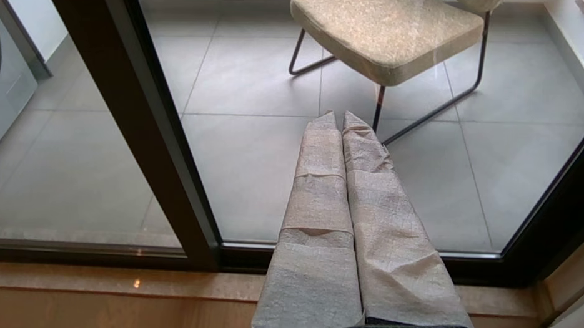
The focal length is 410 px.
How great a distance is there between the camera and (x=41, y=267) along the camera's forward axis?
1282 mm

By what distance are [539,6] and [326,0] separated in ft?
3.562

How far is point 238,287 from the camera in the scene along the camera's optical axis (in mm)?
1208

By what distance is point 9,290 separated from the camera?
4.091 feet

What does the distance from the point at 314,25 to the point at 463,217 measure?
31.45 inches

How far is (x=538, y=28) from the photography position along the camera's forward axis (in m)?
1.826

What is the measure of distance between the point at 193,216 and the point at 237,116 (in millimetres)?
672

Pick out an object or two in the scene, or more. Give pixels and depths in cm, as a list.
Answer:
- door (146,120): 77.2 cm

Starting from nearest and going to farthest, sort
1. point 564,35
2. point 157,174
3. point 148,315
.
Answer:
1. point 157,174
2. point 148,315
3. point 564,35

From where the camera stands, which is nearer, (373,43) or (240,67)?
(373,43)

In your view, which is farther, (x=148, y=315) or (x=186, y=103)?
(x=186, y=103)

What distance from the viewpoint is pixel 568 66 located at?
5.264 feet

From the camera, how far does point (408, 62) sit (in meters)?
1.211

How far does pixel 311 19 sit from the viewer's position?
139.8cm

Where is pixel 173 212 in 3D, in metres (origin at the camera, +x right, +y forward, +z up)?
(-0.284, 1.010, -0.123)

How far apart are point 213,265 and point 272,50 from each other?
104.1cm

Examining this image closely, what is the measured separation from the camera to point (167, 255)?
121.6cm

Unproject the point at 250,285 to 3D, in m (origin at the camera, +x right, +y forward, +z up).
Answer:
(-0.115, 1.212, -0.360)
